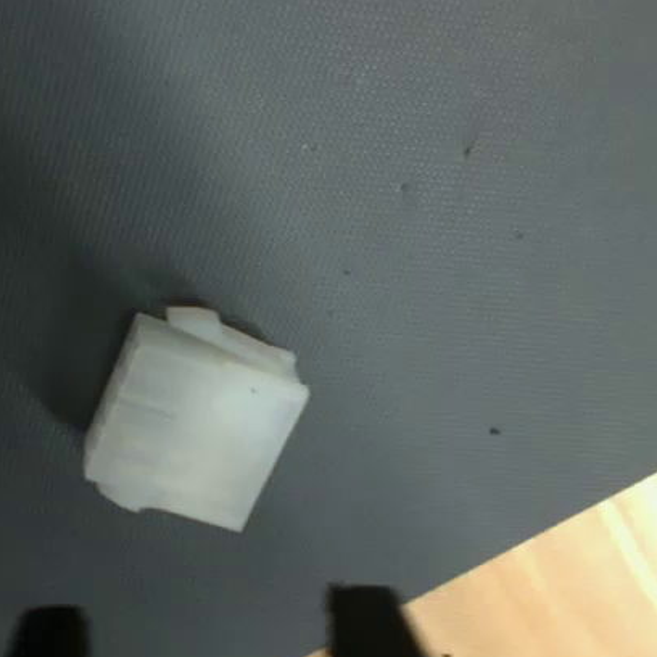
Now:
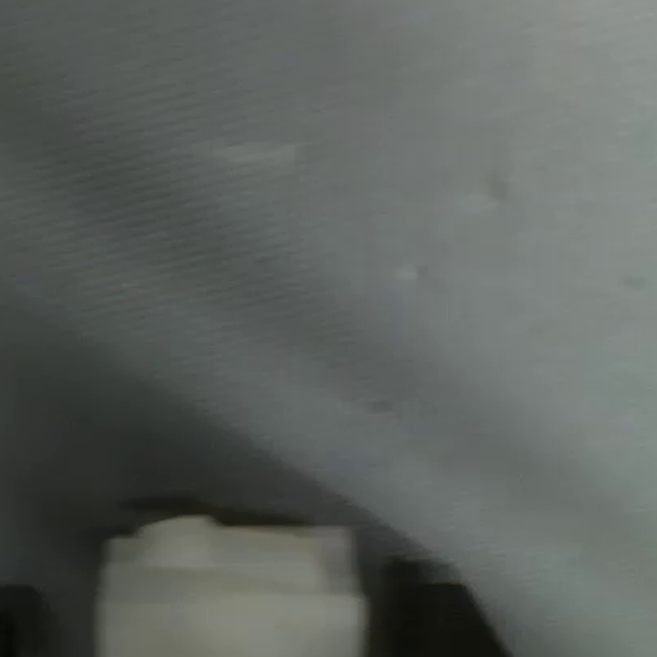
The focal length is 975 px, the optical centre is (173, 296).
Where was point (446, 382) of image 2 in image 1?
[389, 282]
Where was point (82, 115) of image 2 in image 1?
[246, 22]
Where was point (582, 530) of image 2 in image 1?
[428, 409]
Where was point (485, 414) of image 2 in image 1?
[403, 311]
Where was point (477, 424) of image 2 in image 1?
[395, 316]
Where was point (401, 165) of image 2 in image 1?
[420, 128]
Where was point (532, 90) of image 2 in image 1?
[508, 109]
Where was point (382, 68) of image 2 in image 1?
[433, 63]
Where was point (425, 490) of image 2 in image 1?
[347, 353]
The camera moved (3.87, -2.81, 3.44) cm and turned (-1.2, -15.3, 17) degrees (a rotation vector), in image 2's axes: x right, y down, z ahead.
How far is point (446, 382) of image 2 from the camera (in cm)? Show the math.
Same point in image 1: (389, 282)
Lens distortion: small
With the camera's turn undone = (389, 282) rotated by (1.2, 15.3, -17) degrees = (664, 149)
Shift in y = 149 − 382 = -233 px
Pixels from centre = 149 − 296 = -147 px
Depth = (focal length × move down − pixels from centre × move ahead) ÷ shift = (975 × (-2.81) − (-147) × 3.44) ÷ (-233) = (-2739.75 − (-505.68)) ÷ (-233) = -2234.07 ÷ (-233) = 9.6 cm
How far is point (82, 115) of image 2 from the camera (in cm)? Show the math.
Same point in image 1: (246, 22)
Lens distortion: small
With the camera's turn undone = (246, 22) rotated by (1.2, 15.3, -17) degrees = (423, -63)
Shift in x = 423 − 82 = 341 px
Pixels from centre = 423 − 173 = 250 px
Depth = (focal length × move right − pixels from centre × move ahead) ÷ shift = (975 × 3.87 − 250 × 3.44) ÷ 341 = (3773.25 − 860) ÷ 341 = 2913.25 ÷ 341 = 8.5 cm
